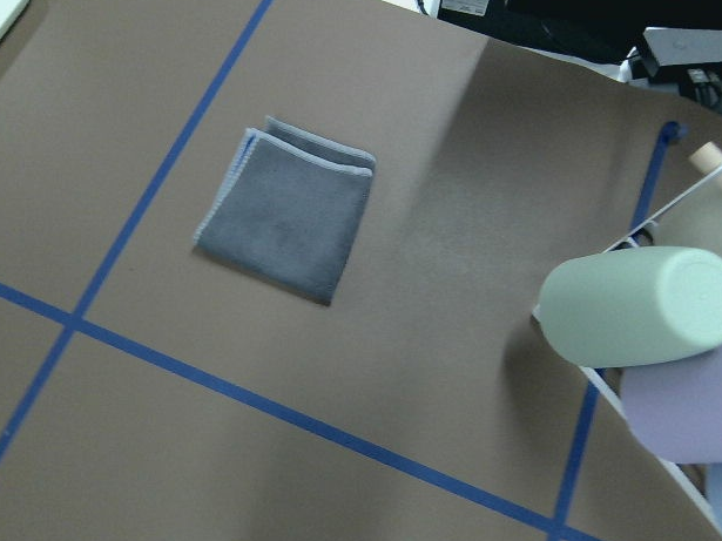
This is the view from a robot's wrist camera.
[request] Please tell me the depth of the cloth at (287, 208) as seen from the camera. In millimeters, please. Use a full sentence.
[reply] The cloth at (287, 208) appears at a camera distance of 458 millimetres.
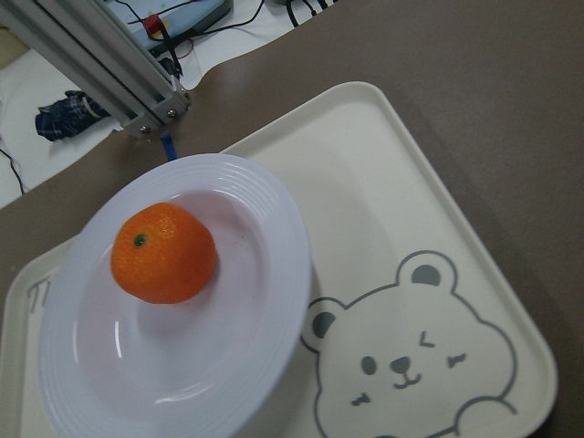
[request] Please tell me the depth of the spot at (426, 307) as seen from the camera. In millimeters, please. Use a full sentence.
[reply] The spot at (426, 307) appears at a camera distance of 252 millimetres.
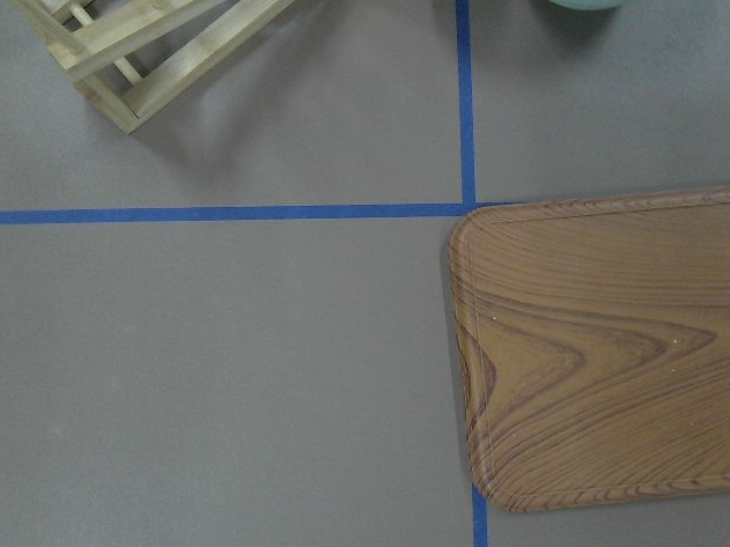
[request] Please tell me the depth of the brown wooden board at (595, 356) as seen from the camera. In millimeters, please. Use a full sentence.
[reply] The brown wooden board at (595, 356) appears at a camera distance of 383 millimetres.
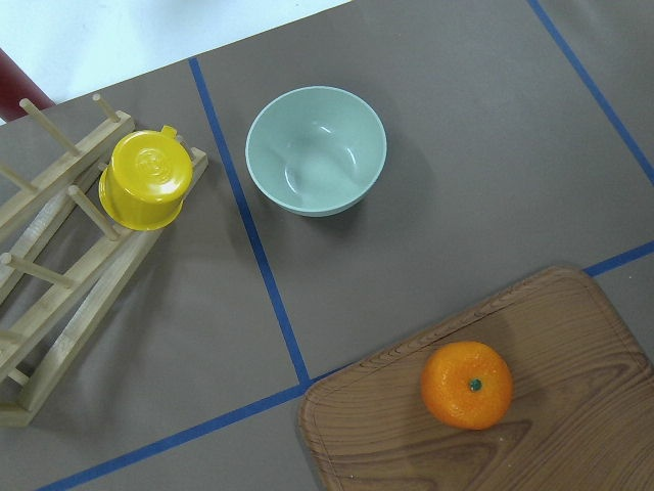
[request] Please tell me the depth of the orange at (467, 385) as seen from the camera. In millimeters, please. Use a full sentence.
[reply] The orange at (467, 385) appears at a camera distance of 371 millimetres.
